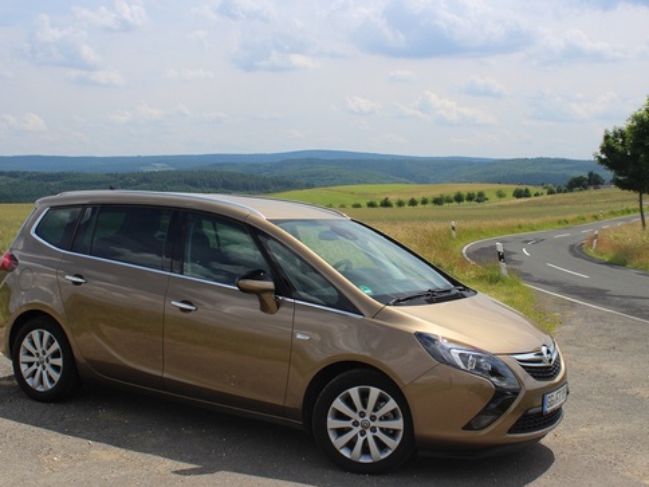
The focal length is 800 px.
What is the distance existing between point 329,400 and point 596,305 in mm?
11563

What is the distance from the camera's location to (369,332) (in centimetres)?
492

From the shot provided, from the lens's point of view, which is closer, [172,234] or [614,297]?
[172,234]

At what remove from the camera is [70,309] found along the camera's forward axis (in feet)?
20.3

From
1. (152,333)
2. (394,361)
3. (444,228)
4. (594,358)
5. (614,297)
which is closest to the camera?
(394,361)

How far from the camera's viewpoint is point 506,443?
484cm

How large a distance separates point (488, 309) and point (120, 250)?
2.80m

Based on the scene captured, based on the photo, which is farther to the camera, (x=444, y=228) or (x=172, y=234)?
(x=444, y=228)

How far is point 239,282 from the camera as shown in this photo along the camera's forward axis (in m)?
5.20

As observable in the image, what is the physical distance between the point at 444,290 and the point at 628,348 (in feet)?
17.5

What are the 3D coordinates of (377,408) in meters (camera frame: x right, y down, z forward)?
(0.32, 1.01, 4.87)

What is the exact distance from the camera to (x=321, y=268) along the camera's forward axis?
530cm

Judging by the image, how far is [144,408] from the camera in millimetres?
6326

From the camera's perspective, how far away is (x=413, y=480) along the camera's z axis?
4823 mm

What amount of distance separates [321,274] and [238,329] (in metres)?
0.66

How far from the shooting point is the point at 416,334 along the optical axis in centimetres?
483

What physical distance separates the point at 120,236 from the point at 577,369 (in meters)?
5.09

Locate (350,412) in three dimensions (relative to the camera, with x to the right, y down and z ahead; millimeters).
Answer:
(162, 1041, 4903)

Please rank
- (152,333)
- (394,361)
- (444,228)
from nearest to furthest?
(394,361) → (152,333) → (444,228)

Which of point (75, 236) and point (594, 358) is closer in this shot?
point (75, 236)

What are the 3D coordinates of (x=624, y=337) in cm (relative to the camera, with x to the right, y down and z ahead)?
(423, 133, 1102)

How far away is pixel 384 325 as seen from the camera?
16.1 feet

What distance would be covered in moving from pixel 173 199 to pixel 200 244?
1.71ft
